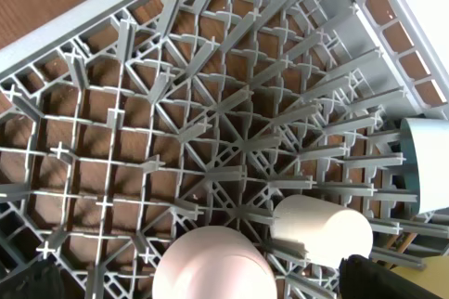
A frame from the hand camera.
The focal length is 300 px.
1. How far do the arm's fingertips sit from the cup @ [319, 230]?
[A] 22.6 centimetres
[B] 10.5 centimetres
A
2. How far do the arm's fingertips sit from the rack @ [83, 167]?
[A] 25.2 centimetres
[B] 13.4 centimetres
A
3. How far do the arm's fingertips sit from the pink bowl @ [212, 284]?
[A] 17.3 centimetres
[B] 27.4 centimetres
A
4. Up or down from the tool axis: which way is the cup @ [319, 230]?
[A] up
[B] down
B
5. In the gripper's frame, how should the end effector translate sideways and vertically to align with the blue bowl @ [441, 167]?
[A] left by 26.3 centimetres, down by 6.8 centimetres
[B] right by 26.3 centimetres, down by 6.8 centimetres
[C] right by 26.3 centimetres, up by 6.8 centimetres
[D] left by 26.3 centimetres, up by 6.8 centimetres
B
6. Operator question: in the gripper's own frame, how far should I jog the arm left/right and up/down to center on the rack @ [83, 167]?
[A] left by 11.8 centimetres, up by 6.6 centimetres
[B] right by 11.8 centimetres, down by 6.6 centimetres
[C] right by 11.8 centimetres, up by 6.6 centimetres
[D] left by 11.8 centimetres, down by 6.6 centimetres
D
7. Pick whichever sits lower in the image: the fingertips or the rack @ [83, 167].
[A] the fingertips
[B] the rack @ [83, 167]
A
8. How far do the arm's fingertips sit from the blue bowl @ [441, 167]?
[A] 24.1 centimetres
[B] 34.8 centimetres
B
